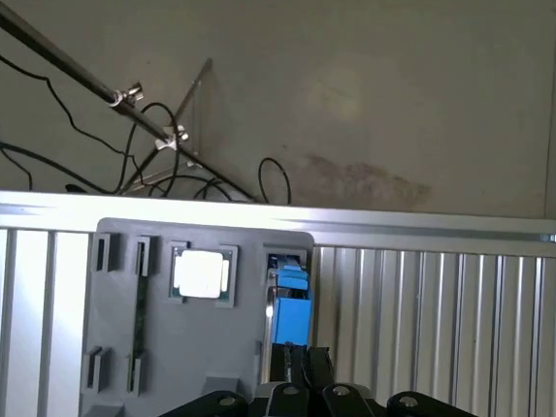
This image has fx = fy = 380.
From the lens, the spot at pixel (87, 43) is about 1.22 m away.
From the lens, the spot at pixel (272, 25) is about 1.24 m away.
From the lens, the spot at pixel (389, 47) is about 1.25 m away.
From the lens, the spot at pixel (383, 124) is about 1.24 m away.
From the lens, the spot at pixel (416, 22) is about 1.26 m away.
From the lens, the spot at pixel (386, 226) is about 0.37 m away.
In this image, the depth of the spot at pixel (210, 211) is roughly 0.37 m.
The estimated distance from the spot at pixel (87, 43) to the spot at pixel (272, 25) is 0.60 m.
